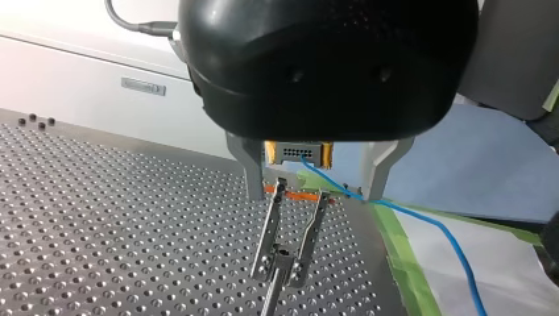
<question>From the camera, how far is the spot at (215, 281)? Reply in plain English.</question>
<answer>I'd say 38.7 cm.</answer>
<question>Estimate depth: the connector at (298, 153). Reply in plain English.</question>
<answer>Approximately 38.7 cm.</answer>
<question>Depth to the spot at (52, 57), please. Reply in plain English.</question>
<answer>Approximately 107.0 cm.</answer>
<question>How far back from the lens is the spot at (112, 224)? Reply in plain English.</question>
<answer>It's about 43.1 cm away.</answer>
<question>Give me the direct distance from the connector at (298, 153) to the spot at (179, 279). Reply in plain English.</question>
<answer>My estimate is 16.4 cm.</answer>
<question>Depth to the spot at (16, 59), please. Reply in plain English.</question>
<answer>It's 106.9 cm away.</answer>
